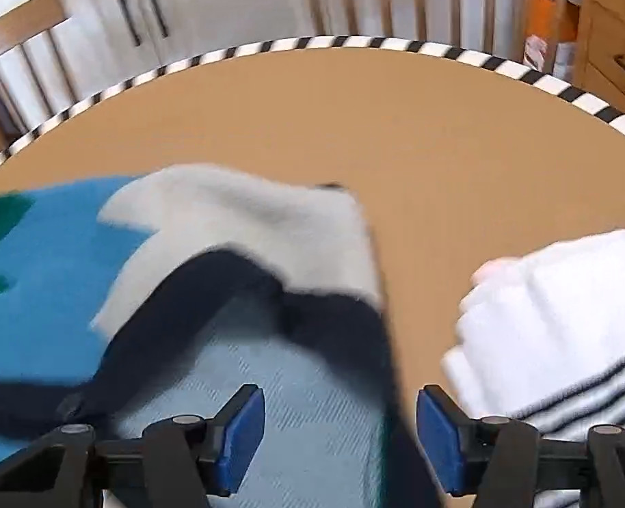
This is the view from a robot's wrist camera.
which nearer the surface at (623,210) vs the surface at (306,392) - the surface at (306,392)
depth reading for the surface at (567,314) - 9.7 inches
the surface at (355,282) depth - 12.2 inches
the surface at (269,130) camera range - 18.3 inches
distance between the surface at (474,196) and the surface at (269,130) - 8.0 inches
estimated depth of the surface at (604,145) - 14.7 inches
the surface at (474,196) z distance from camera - 14.3 inches
